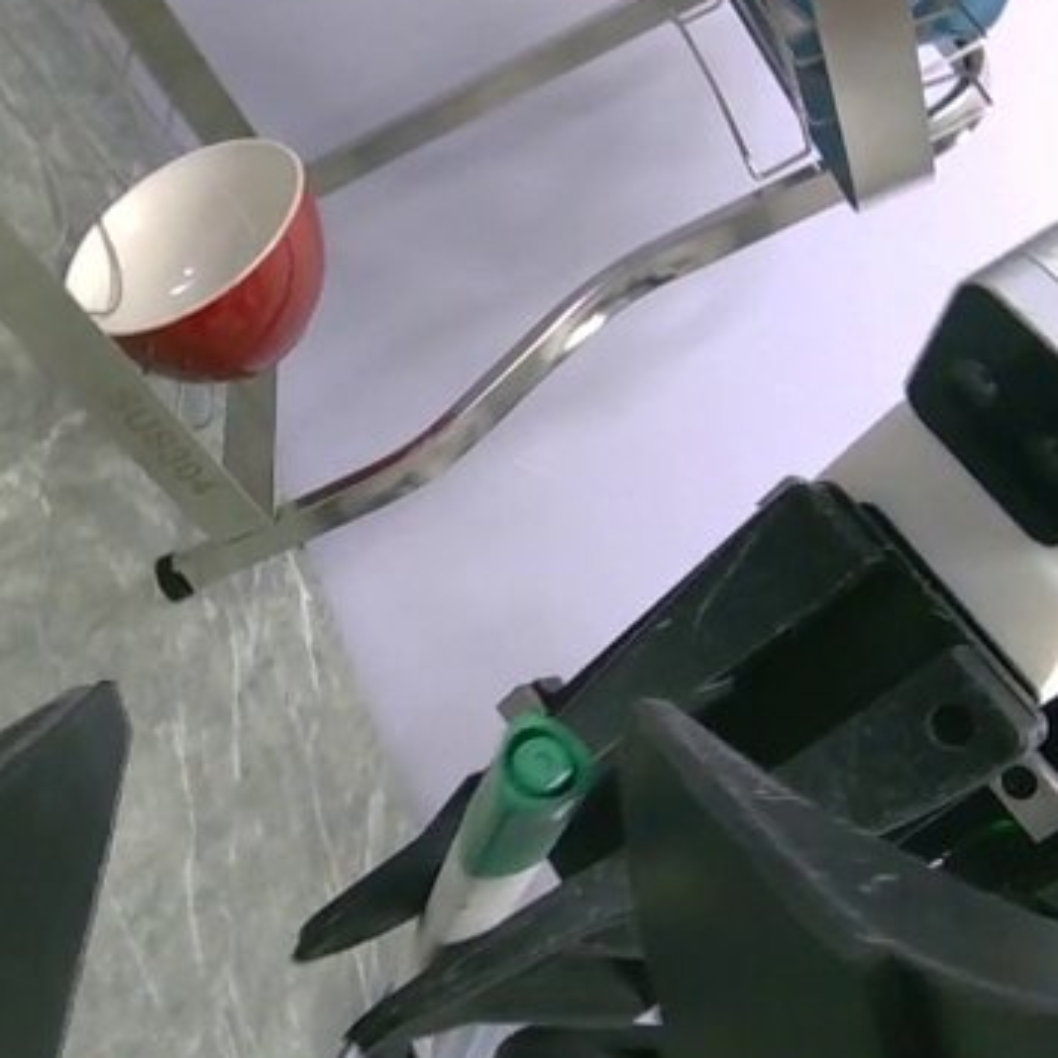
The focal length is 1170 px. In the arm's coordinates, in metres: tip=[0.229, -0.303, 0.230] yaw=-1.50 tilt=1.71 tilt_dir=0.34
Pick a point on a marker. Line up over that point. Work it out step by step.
Marker: pixel (542, 774)
Going straight down, the gripper lands: left of the picture
Error right in the picture ≈ 0.007 m
Error up in the picture ≈ -0.013 m
Picture right, in the arm's axes = (cos(yaw), sin(yaw)) = (cos(-1.50), sin(-1.50)) = (0.071, -0.997)
Picture up, in the arm's axes = (-sin(yaw), cos(yaw)) = (0.997, 0.071)
Move = error right * picture right + error up * picture up = 0.007 * (0.071, -0.997) + (-0.013) * (0.997, 0.071) = (-0.012, -0.008) m
Goal = tip + move = (0.229, -0.303) + (-0.012, -0.008) = (0.217, -0.311) m
Distance to move = sqrt((-0.012)^2 + (-0.008)^2) = 0.014 m
Lined up to begin with (within 0.02 m)? 0.014 < 0.02, so yes
